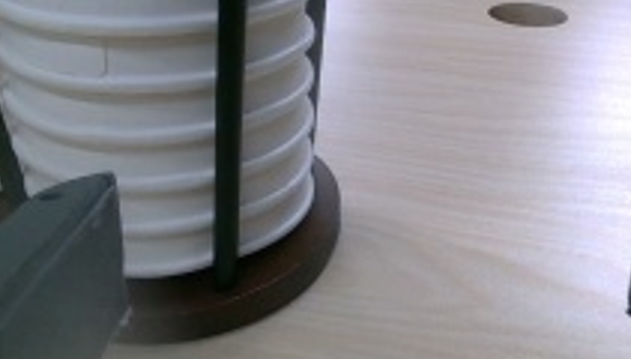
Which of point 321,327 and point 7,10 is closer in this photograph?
point 7,10

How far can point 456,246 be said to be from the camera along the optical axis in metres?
0.21

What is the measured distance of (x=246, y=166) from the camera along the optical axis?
172mm

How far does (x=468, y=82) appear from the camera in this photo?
12.83 inches

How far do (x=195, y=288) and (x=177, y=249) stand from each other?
1.4 centimetres

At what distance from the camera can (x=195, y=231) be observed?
174 mm

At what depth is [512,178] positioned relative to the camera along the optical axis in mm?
249

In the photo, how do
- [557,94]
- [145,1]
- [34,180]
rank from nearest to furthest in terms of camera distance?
1. [145,1]
2. [34,180]
3. [557,94]

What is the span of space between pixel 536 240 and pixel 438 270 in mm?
38

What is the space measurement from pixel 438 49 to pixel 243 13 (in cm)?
23.8

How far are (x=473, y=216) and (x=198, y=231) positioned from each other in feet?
0.33

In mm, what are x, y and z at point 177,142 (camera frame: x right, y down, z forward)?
(-33, -9, 159)

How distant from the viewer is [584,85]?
318 mm

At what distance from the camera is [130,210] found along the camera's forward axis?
0.17 m

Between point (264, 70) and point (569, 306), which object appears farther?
point (569, 306)

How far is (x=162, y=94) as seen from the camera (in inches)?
6.05

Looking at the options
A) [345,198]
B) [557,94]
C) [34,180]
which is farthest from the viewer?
[557,94]

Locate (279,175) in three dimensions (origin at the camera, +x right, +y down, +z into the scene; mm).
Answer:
(-10, -1, 184)

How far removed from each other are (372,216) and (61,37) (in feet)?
0.40

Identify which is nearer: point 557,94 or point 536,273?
point 536,273

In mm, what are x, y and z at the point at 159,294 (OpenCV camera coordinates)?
(-43, 32, 180)

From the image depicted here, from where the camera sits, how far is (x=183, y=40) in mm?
149

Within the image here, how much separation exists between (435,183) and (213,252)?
0.10 m
